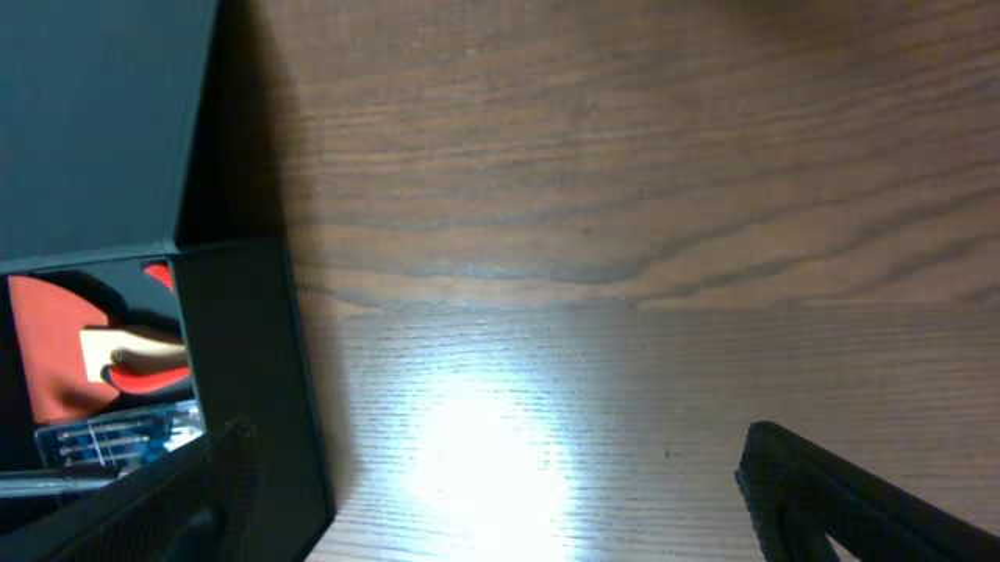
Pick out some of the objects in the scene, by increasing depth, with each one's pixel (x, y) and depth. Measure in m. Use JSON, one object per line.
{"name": "black box", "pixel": [100, 100], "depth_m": 0.247}
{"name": "red and beige tool", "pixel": [138, 361], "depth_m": 0.307}
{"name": "red plastic scraper", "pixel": [50, 319], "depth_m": 0.315}
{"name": "clear plastic case", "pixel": [130, 439], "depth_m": 0.318}

